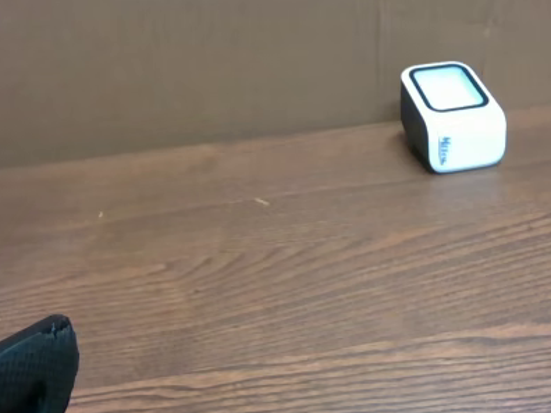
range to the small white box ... 48.8 centimeters
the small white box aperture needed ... 10.8 centimeters
